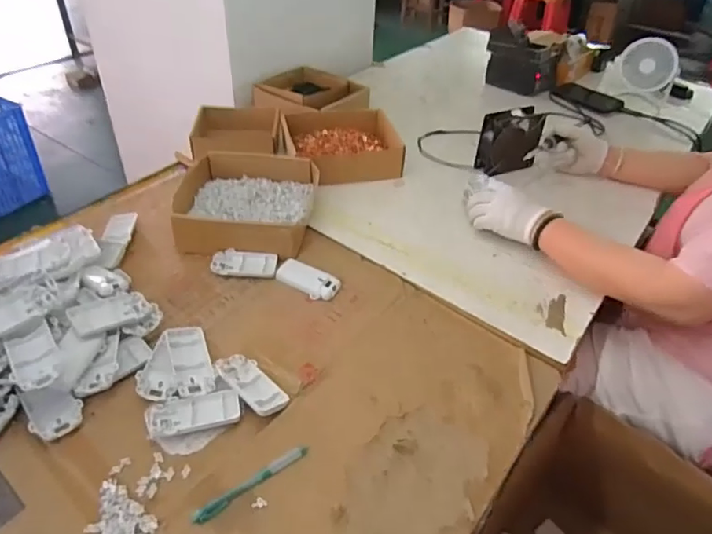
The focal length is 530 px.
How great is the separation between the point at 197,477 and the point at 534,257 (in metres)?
0.56

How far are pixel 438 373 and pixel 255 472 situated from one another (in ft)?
0.82

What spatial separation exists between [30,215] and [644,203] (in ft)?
6.58

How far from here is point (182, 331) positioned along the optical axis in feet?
2.15

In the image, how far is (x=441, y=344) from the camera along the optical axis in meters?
0.70

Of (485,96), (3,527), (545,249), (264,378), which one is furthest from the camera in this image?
(485,96)

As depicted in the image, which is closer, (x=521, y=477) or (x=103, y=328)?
(x=103, y=328)

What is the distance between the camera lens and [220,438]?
0.58 meters

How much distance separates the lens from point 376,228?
2.795 ft

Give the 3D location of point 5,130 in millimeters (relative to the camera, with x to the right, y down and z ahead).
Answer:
(-1222, -476, 1780)

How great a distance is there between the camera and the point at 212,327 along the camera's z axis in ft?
2.24

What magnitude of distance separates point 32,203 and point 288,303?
167.5cm

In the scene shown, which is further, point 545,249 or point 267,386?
point 545,249

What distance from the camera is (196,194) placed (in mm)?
871

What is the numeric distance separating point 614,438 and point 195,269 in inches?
26.43

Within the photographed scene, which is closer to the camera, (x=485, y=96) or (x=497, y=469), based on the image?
(x=497, y=469)

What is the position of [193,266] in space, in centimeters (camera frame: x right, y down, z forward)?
(-24.0, -0.2, 77.4)

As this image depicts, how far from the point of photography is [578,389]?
805 mm

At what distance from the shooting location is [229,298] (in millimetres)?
737

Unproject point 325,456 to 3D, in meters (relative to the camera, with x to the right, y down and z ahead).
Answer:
(-0.032, 0.199, 0.571)

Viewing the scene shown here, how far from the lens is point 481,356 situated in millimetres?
691

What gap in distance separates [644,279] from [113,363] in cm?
67.4

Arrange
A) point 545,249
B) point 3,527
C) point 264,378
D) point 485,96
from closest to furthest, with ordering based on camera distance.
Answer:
point 3,527 < point 264,378 < point 545,249 < point 485,96
